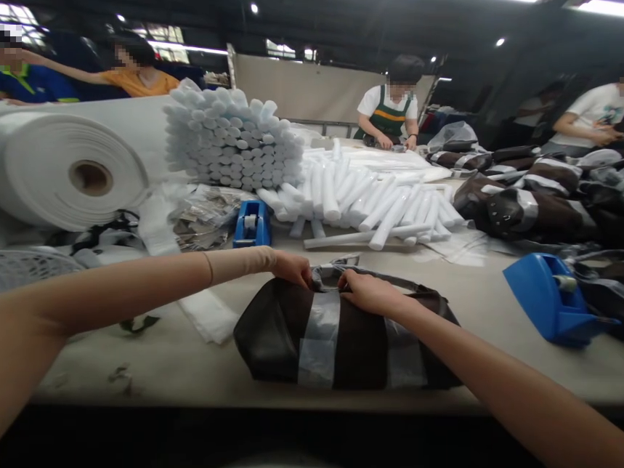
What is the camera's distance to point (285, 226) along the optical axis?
0.64m

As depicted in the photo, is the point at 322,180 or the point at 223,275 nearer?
the point at 223,275

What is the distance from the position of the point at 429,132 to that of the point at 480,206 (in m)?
7.93

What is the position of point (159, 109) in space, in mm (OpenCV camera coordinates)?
(-350, -384, 553)

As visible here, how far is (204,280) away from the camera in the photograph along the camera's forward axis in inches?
11.06

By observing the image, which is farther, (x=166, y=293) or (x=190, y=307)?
(x=190, y=307)

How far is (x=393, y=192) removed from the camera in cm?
70.7

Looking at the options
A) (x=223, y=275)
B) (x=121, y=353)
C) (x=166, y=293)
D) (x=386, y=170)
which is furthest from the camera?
(x=386, y=170)

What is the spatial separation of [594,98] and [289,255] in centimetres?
258.9

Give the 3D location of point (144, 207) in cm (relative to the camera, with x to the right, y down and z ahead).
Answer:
(-37.4, -8.0, 55.4)

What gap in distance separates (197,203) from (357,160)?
0.91 metres

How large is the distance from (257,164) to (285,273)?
452 mm

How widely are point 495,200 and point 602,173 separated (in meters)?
0.35

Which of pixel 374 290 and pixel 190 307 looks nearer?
pixel 374 290

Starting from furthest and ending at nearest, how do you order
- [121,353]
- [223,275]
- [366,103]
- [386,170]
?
[366,103]
[386,170]
[121,353]
[223,275]

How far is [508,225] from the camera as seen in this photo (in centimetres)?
58.1

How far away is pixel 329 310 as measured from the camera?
351 mm

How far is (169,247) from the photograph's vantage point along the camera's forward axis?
1.556 feet

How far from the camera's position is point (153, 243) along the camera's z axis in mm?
468

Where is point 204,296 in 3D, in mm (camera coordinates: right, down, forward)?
(-193, 151, 449)

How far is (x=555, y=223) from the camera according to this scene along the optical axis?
1.982 feet

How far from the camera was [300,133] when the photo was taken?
4.323 feet

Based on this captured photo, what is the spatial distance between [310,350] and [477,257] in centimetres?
53.6
